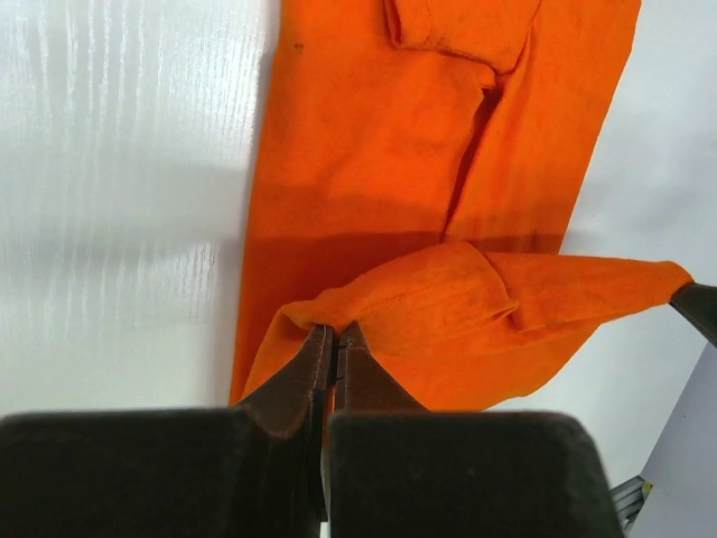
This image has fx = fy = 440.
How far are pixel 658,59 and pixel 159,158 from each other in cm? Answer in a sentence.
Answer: The straight-line distance between pixel 658,59 and pixel 159,158 is 29.8 centimetres.
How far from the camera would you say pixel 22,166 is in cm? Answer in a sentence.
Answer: The range from the camera to pixel 22,166 is 13.4 centimetres.
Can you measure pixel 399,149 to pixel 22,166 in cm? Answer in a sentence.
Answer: In the real scene, pixel 399,149 and pixel 22,166 are separated by 13.8 centimetres, point to point.
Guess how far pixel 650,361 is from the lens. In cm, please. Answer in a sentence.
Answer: Looking through the camera, pixel 650,361 is about 46.5 centimetres away.
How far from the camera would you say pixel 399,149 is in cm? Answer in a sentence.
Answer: From the lens, pixel 399,149 is about 19.5 centimetres away.
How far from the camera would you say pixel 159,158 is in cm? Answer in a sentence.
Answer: The image puts pixel 159,158 at a depth of 15.2 centimetres.
